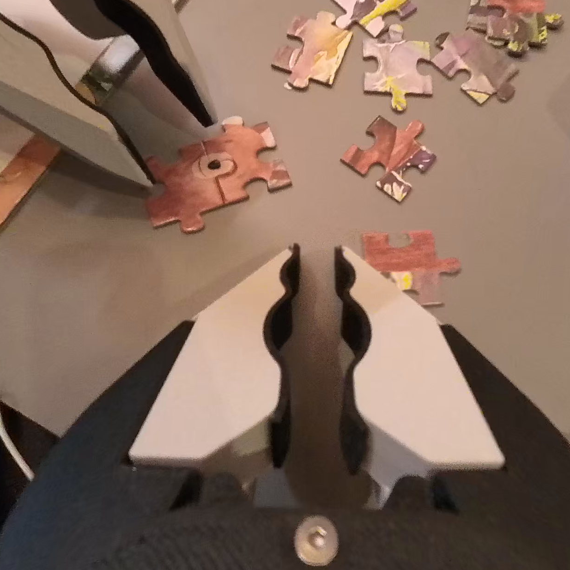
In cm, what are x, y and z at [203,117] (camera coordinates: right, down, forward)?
(-3.2, -6.9, 15.6)

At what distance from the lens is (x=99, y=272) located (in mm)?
161

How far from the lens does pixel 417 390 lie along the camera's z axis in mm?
74

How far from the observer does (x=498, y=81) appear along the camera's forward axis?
0.176 meters

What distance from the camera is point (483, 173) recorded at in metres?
0.166

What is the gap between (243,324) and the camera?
9.5 centimetres

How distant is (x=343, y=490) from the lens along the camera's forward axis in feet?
0.452

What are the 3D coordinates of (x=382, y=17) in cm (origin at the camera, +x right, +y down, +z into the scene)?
(5.2, -13.9, 18.9)

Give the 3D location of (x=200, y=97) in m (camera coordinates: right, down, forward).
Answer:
(-0.032, -0.073, 0.149)

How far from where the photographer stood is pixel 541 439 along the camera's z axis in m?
0.063

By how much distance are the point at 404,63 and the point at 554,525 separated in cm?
19.5

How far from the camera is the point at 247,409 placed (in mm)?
73

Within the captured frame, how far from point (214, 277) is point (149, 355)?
73 millimetres

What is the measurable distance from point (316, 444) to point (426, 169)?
12.9 cm

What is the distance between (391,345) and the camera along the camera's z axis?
85mm
